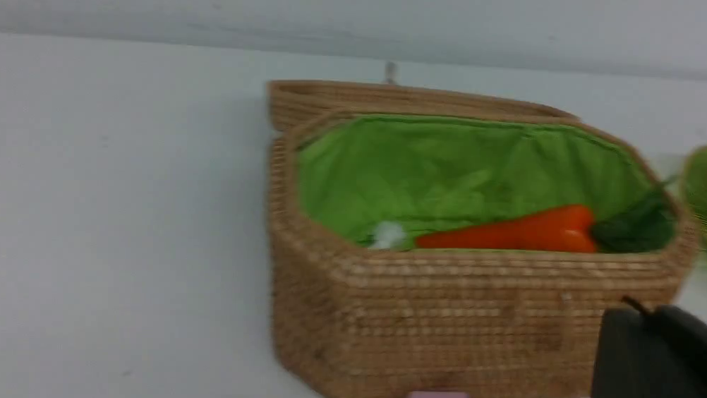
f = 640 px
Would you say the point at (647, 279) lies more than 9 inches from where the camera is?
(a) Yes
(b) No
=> (a) Yes
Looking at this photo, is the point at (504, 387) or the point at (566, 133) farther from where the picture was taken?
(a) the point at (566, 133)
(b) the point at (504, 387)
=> (a) the point at (566, 133)
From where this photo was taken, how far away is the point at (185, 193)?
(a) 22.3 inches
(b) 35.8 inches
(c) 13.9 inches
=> (a) 22.3 inches
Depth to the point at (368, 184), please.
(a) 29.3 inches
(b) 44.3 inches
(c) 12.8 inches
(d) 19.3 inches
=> (d) 19.3 inches
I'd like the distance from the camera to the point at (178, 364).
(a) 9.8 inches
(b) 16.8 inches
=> (b) 16.8 inches
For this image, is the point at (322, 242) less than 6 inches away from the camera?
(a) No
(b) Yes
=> (a) No
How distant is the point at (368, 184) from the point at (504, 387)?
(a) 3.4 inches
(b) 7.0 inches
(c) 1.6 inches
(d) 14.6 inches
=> (b) 7.0 inches
